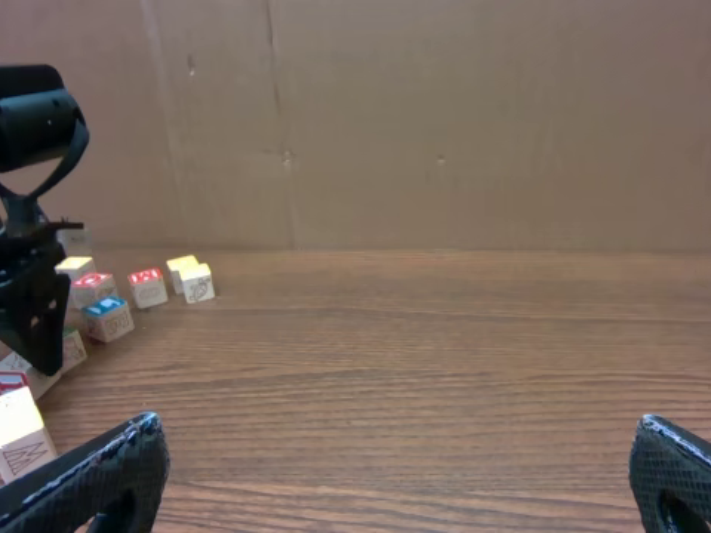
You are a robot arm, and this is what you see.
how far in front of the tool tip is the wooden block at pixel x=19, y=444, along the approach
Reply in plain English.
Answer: Moving straight along its axis, the tool tip reaches the level of the wooden block at pixel x=19, y=444 after 15.5 cm.
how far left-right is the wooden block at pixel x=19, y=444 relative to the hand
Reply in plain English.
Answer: The left/right displacement of the wooden block at pixel x=19, y=444 relative to the tool tip is 24.1 cm left.
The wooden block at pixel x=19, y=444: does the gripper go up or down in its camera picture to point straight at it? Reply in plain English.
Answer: To point right at the wooden block at pixel x=19, y=444, the image-frame shift for the gripper is down.
